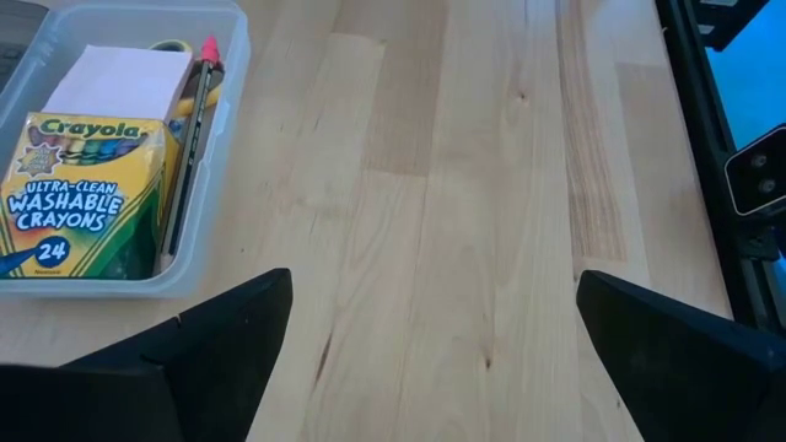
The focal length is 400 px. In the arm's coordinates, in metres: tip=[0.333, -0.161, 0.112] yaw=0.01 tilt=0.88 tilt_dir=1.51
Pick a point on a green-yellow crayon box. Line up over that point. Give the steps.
Green-yellow crayon box: at (80, 190)
Spot straight below the gripper: (398, 374)
Offset right in the picture ≈ -0.174 m
Offset up in the picture ≈ 0.085 m
Picture right, in the arm's axes = (cos(yaw), sin(yaw)) = (cos(0.01), sin(0.01)) = (1.000, 0.010)
Picture up, in the arm's axes = (-sin(yaw), cos(yaw)) = (-0.010, 1.000)
Move = offset right * picture right + offset up * picture up = -0.174 * (1.000, 0.010) + 0.085 * (-0.010, 1.000) = (-0.175, 0.083) m
Goal = tip + move = (0.333, -0.161) + (-0.175, 0.083) = (0.158, -0.078) m
Distance to move = sqrt((-0.175)^2 + 0.083^2) = 0.194 m
Already lined up (within 0.02 m)? 0.194 >= 0.02, so no
